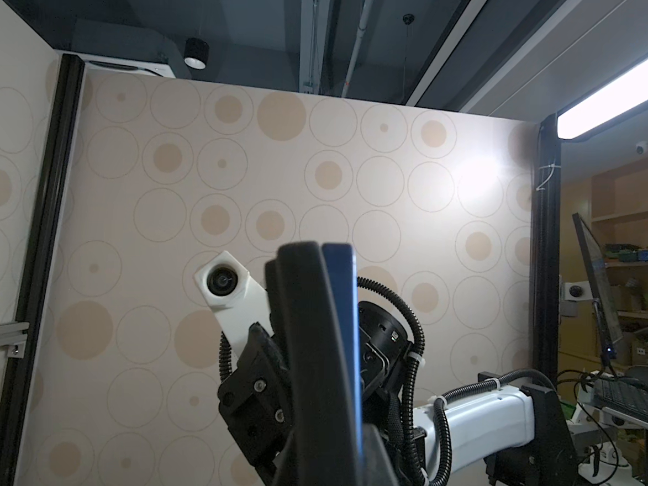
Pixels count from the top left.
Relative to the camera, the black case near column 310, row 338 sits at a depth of 64 millimeters.
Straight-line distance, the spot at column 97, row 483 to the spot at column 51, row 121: 655 millimeters.
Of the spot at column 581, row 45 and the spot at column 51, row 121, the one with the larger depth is the spot at column 581, row 45.
